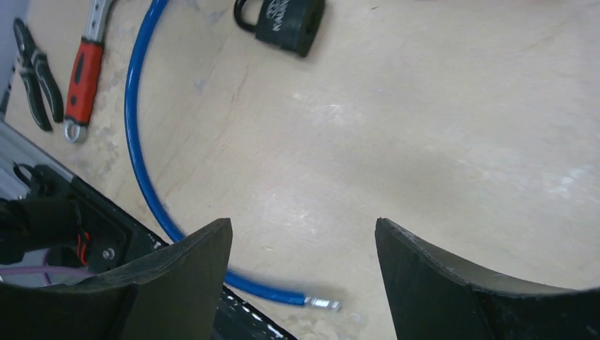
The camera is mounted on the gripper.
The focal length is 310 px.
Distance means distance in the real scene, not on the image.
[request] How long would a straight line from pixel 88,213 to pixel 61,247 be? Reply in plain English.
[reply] The vector from pixel 88,213 to pixel 61,247 has a length of 7 centimeters.
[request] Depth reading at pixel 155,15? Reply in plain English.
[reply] Looking through the camera, pixel 155,15 is about 34 centimeters away.
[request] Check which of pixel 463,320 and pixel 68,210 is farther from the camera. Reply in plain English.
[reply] Given pixel 463,320 and pixel 68,210, the farther one from the lens is pixel 68,210.
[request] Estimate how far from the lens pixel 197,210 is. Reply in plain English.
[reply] The distance between the lens and pixel 197,210 is 33 centimeters.
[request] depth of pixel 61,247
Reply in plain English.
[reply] The photo places pixel 61,247 at a depth of 41 centimeters.
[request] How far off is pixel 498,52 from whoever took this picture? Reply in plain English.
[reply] Relative to the camera, pixel 498,52 sits at a depth of 22 centimeters.
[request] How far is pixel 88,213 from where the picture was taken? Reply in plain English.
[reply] The depth at pixel 88,213 is 38 centimeters.
